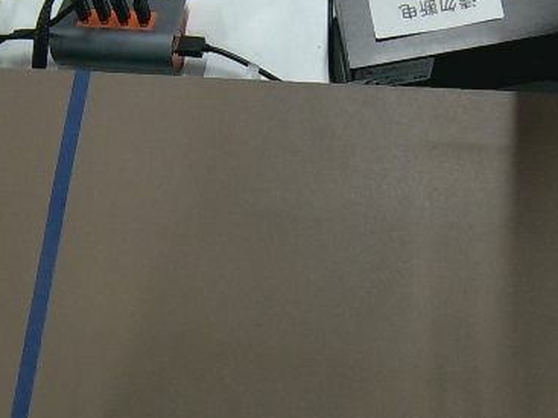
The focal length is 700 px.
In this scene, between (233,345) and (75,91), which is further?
(75,91)

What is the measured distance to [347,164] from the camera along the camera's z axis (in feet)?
1.291

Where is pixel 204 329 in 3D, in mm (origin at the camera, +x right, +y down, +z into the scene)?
(-41, 65, 378)

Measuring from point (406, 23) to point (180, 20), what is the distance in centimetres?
16.6

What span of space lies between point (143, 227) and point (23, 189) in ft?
0.253

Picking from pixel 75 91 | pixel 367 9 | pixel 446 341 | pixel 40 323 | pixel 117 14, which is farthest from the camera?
pixel 117 14

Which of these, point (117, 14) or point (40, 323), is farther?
point (117, 14)

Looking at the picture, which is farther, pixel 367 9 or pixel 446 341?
pixel 367 9

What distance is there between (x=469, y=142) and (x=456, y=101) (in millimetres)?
25

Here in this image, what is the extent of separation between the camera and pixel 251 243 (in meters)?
0.388

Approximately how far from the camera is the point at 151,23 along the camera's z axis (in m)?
0.514

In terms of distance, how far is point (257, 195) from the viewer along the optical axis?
0.395m

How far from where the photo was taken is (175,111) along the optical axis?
414mm

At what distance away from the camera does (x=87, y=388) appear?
0.377 metres

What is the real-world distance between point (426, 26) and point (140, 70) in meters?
0.203

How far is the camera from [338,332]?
369 mm

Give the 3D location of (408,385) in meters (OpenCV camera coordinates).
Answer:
(0.067, 0.091, 0.358)

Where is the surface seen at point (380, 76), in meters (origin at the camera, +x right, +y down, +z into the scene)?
(0.065, -0.084, 0.460)

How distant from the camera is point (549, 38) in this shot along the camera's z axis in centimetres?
44.2

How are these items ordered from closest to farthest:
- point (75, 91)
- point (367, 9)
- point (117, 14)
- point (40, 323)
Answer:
1. point (40, 323)
2. point (75, 91)
3. point (367, 9)
4. point (117, 14)

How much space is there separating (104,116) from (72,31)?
12.9cm

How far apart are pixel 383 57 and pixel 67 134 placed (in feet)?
0.649

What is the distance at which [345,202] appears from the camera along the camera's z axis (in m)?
0.388
